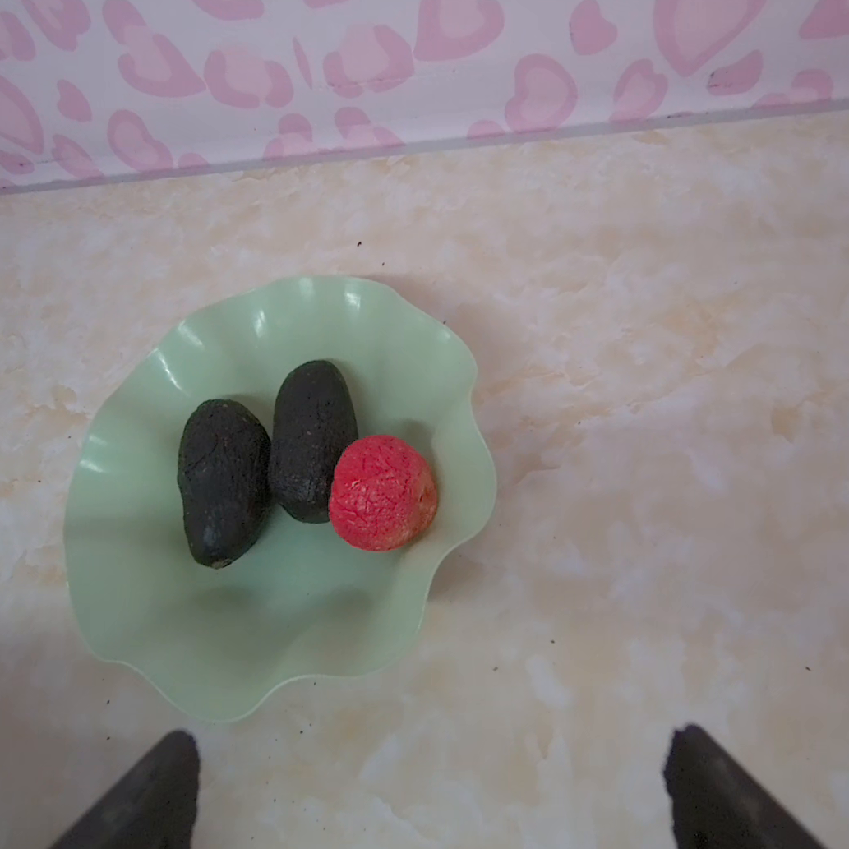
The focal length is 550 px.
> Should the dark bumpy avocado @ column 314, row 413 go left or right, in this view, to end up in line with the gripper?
right
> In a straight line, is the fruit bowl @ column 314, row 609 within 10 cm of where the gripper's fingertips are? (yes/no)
No
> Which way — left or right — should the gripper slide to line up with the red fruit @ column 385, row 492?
left
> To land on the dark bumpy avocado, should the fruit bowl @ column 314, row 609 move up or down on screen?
up
